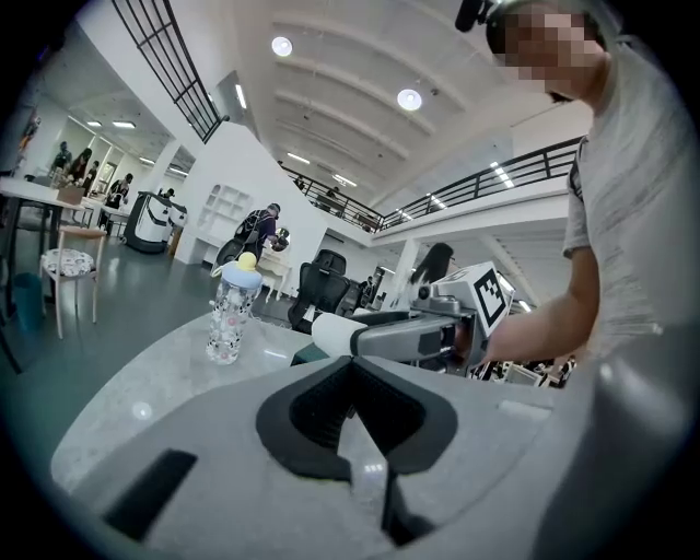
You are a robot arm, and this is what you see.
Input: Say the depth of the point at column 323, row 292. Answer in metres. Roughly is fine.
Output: 1.6 metres
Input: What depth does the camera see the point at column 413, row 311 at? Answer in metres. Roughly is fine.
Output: 0.2 metres
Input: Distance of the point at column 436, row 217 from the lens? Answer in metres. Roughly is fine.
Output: 2.9 metres
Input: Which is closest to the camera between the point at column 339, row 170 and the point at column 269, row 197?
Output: The point at column 269, row 197
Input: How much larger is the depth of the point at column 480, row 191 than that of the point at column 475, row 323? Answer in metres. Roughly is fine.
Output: 2.3 metres
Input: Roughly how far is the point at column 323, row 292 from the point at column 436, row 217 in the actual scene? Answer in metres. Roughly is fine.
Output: 2.7 metres
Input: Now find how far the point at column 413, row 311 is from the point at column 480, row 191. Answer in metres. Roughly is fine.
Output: 3.6 metres
